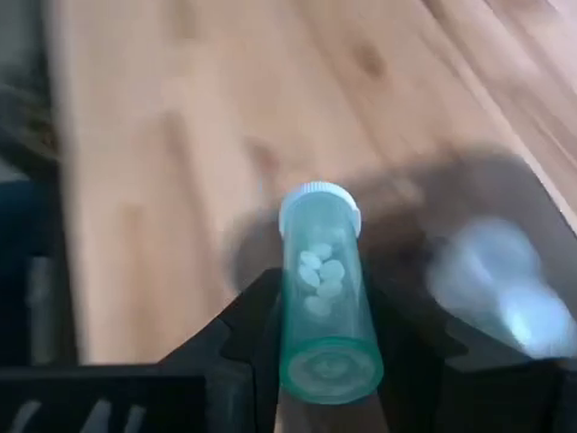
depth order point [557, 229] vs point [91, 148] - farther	Point [91, 148]
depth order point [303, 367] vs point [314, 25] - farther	Point [314, 25]
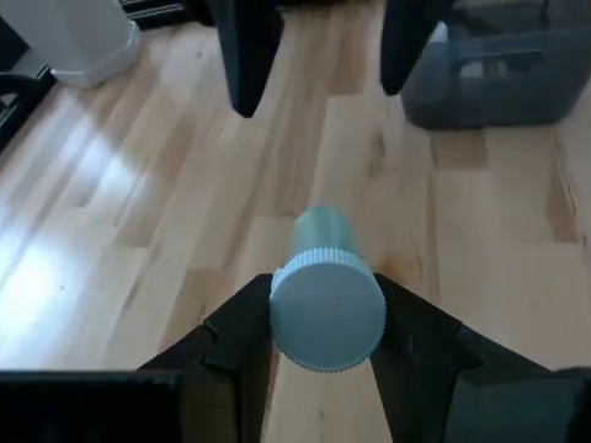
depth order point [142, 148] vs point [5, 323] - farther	Point [142, 148]
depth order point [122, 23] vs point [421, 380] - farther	Point [122, 23]
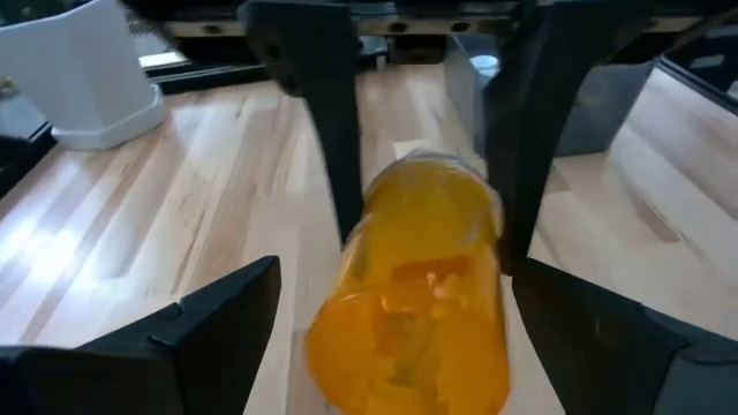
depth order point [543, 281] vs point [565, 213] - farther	Point [565, 213]
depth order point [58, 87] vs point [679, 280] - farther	Point [58, 87]
